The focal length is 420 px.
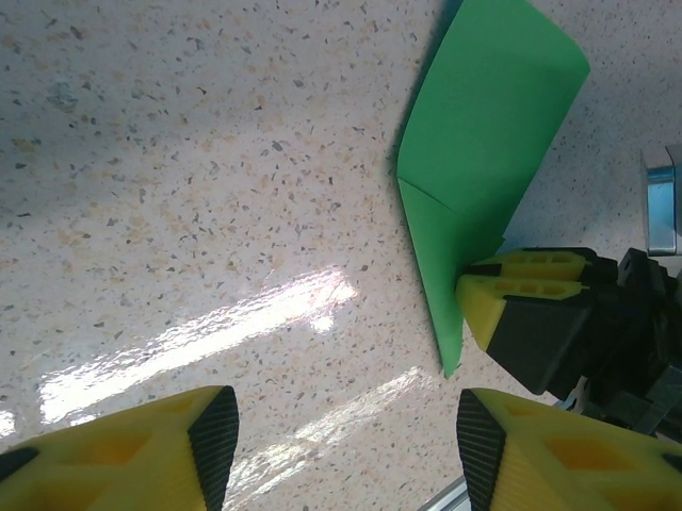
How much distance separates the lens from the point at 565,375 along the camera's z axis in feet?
0.670

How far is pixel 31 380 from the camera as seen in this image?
0.140m

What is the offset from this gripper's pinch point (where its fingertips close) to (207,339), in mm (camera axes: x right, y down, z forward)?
(-57, 1, 78)

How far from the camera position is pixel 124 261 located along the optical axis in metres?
0.147

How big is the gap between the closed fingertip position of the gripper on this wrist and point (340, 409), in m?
0.137

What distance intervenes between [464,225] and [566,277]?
0.060 m

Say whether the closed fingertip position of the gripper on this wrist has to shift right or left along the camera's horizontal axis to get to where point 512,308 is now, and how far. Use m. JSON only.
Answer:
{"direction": "right", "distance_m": 0.082}

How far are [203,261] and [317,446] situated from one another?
12.1 cm

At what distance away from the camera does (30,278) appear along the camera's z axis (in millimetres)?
133

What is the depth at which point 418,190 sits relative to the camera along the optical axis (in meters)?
0.208

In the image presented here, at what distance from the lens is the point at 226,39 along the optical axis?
147 millimetres

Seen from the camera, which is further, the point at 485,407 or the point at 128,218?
the point at 128,218

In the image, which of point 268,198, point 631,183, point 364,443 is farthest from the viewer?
point 631,183

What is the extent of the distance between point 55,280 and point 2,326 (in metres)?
0.021

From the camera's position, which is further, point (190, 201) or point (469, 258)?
point (469, 258)

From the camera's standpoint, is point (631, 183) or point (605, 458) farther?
point (631, 183)

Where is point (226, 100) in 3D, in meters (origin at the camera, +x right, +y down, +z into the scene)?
(-0.042, -0.057, 0.152)

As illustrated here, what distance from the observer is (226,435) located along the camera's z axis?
8.8cm

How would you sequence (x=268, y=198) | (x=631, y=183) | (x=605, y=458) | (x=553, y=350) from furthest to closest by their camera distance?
1. (x=631, y=183)
2. (x=553, y=350)
3. (x=268, y=198)
4. (x=605, y=458)

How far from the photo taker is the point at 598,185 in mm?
309

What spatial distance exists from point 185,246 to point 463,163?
146mm

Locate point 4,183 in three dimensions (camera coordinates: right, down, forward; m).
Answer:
(-0.102, -0.022, 0.124)

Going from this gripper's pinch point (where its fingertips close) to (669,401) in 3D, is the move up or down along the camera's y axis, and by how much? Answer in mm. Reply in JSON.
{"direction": "down", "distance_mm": 25}

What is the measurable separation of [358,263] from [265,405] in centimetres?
8.0

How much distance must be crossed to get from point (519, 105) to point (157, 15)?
189mm

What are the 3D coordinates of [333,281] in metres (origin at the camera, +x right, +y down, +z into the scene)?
(-0.004, 0.013, 0.198)

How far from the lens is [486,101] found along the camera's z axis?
0.220 meters
